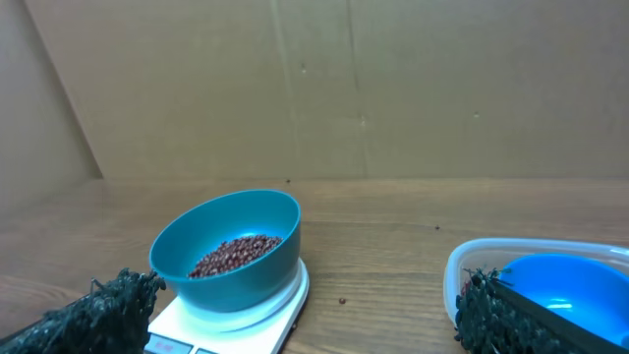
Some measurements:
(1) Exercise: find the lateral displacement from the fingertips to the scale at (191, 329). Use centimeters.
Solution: 12.7 to the left
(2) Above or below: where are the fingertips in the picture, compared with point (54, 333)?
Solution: above
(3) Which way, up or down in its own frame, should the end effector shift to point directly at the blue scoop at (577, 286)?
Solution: down
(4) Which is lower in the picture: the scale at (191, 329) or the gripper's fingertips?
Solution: the scale at (191, 329)
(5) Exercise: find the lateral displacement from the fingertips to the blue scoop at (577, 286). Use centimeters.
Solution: 21.8 to the right
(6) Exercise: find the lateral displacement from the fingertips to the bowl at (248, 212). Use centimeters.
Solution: 8.8 to the left
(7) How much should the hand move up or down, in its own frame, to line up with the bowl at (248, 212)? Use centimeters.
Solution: 15.4 down
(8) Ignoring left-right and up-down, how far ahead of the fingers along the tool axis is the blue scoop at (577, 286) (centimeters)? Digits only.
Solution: 12.9
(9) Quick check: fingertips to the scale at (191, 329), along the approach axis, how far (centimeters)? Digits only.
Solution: 16.1
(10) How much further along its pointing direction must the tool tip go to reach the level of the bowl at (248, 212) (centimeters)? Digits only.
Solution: 29.9
